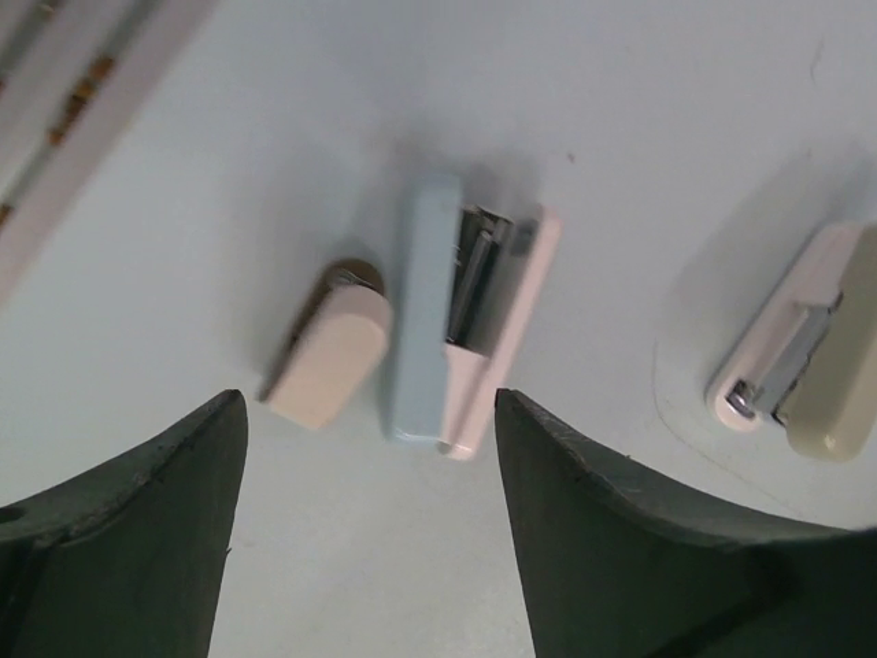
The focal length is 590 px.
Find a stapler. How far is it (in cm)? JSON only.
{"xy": [806, 376], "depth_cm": 23.5}
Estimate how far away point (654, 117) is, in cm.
24.6
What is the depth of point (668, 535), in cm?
6.1
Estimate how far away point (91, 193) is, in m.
0.215
